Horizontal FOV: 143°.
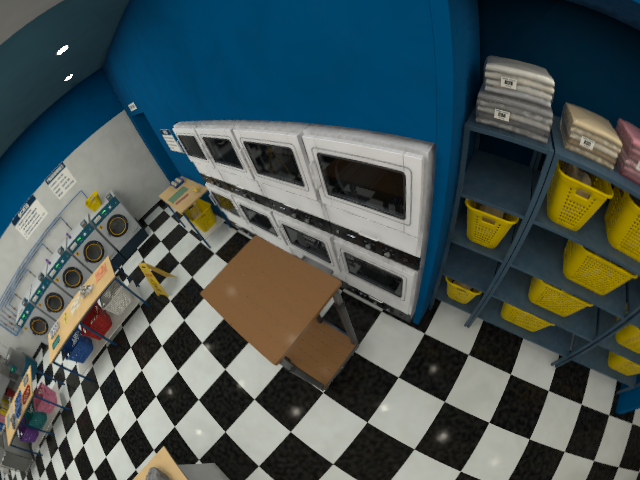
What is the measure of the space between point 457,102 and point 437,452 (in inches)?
97.16

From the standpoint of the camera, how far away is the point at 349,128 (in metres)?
1.22

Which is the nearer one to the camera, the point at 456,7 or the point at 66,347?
the point at 456,7

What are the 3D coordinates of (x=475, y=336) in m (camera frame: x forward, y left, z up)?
(2.052, -1.510, -0.937)

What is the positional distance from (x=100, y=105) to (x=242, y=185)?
426.4cm

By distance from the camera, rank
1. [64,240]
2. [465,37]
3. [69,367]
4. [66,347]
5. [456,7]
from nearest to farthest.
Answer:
[456,7]
[465,37]
[66,347]
[69,367]
[64,240]

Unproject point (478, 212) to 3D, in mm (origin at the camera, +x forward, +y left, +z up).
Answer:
(1244, -889, 154)

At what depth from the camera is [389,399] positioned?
1915 mm

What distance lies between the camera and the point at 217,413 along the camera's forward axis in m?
2.10

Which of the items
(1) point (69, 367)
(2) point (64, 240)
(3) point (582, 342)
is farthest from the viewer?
(2) point (64, 240)

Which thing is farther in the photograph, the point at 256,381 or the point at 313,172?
the point at 256,381

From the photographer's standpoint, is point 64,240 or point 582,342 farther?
point 64,240

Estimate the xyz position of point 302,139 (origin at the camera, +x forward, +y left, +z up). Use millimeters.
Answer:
(1381, 100, 572)

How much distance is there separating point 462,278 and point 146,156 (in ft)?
19.80

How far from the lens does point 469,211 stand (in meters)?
1.32

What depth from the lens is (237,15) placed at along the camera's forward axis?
948mm

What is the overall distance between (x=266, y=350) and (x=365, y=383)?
4.337 ft

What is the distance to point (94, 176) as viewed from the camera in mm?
3715

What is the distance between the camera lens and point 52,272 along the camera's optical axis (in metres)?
2.88

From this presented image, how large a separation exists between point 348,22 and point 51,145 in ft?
18.59

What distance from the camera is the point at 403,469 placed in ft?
4.77

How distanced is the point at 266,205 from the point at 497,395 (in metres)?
2.83

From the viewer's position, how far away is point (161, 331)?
2.92m
